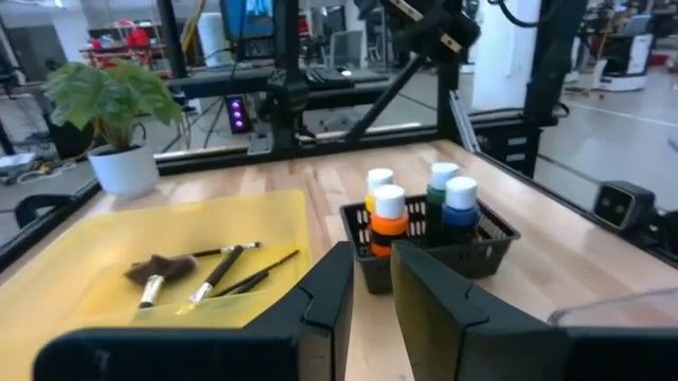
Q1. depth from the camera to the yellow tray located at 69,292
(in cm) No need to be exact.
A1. Roughly 35 centimeters.

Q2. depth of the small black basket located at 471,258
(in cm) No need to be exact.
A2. Roughly 32 centimeters.

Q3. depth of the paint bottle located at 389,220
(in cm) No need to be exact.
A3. Roughly 31 centimeters.

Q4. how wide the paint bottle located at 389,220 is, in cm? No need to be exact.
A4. Just about 3 centimeters.

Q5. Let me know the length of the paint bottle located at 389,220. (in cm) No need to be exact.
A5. I make the paint bottle located at 389,220 about 6 centimeters.

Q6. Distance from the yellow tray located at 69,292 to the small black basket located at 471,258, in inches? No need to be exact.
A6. Roughly 16 inches.

